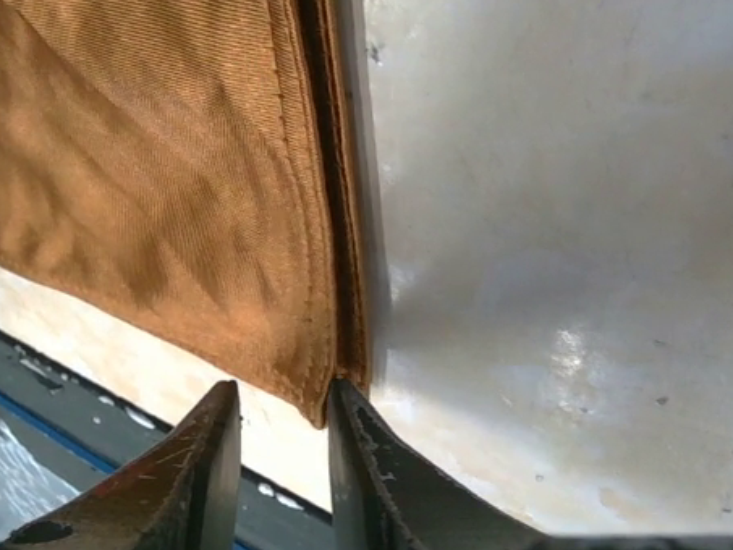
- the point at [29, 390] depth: 0.31 m.
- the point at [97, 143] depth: 0.15 m.
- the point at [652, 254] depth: 0.10 m.
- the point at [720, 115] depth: 0.08 m.
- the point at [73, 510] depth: 0.08 m.
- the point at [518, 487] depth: 0.15 m.
